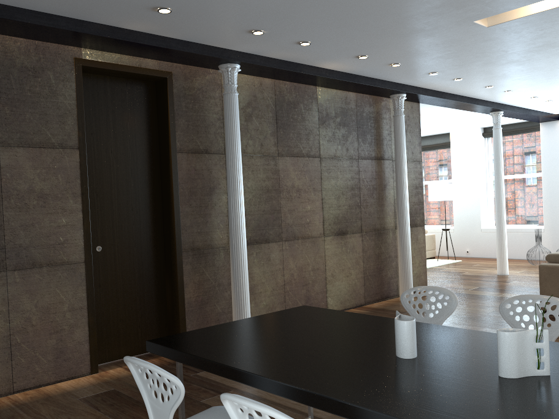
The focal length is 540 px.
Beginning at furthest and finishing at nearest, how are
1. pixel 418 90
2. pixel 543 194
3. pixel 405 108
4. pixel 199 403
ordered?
pixel 543 194 > pixel 405 108 > pixel 418 90 > pixel 199 403

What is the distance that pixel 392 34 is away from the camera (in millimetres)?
5182

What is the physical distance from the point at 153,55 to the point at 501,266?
719 cm

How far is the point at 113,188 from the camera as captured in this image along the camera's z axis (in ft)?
17.3

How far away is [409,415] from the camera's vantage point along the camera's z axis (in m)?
1.73

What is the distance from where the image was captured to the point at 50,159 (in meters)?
4.66

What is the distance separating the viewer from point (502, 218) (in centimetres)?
956

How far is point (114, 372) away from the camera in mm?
4877

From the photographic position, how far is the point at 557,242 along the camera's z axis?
1115cm

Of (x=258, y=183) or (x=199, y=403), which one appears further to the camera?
(x=258, y=183)

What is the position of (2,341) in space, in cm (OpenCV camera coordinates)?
(-222, 105, 437)

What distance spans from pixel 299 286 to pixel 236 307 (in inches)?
46.8

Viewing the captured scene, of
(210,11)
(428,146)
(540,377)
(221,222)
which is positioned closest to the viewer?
(540,377)

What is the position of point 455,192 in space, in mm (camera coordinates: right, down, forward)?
(3815, -358, 11734)

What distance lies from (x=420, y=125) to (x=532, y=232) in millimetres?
4828

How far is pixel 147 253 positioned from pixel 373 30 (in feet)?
10.1

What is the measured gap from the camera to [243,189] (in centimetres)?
605

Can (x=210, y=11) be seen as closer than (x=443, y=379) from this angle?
No

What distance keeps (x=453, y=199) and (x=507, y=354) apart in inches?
399

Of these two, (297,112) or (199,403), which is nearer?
(199,403)

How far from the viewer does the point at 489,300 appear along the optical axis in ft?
24.0

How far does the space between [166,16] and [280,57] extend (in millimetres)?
1661

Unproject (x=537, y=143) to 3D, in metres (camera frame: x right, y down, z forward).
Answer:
(5.60, -1.44, 11.74)
